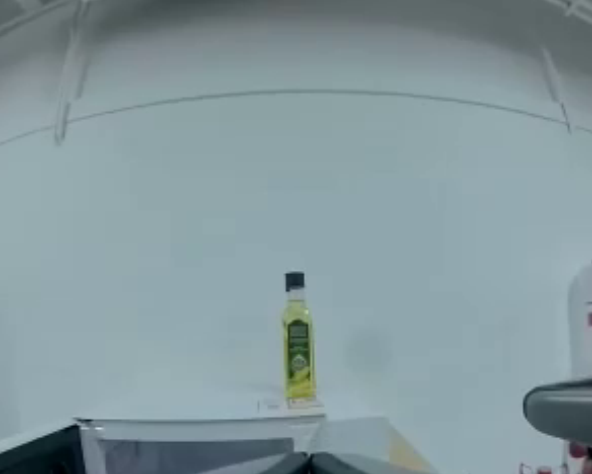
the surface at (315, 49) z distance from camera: 1.453 m.
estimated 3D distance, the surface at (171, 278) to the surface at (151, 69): 1.077 m.
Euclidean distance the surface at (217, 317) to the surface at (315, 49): 1.328 m.
